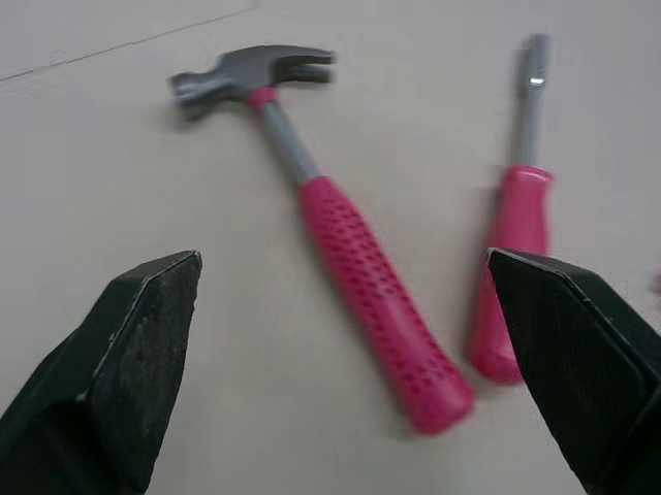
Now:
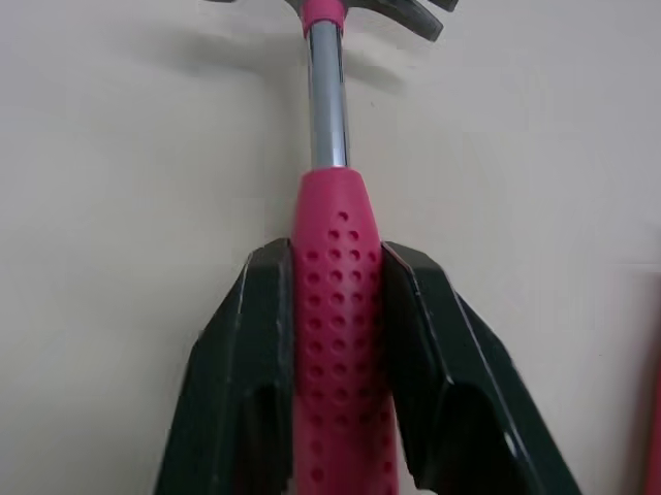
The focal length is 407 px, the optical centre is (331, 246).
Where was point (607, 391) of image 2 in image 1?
[469, 270]
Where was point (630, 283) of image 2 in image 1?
[479, 198]
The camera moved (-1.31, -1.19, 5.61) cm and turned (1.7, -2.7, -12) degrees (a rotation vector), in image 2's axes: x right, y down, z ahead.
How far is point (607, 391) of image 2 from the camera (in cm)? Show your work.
Same point in image 1: (469, 270)
Lens distortion: small
Without the rotation = (469, 270) rotated by (-1.7, 2.7, 12) degrees = (482, 313)
Parallax in x = 482 − 607 = -125 px
Pixels from centre = 482 − 331 = 151 px
Depth = (focal length × move right − pixels from centre × move ahead) ÷ parallax = (407 × (-1.31) − 151 × 5.61) ÷ (-125) = (-533.17 − 847.11) ÷ (-125) = -1380.28 ÷ (-125) = 11.0 cm
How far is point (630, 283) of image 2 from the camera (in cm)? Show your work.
Same point in image 1: (479, 198)
Lens distortion: small
Without the rotation = (479, 198) rotated by (-1.7, 2.7, 12) degrees = (506, 244)
Parallax in x = 506 − 630 = -124 px
Pixels from centre = 506 − 331 = 175 px
Depth = (focal length × move right − pixels from centre × move ahead) ÷ parallax = (407 × (-1.31) − 175 × 5.61) ÷ (-124) = (-533.17 − 981.75) ÷ (-124) = -1514.92 ÷ (-124) = 12.2 cm
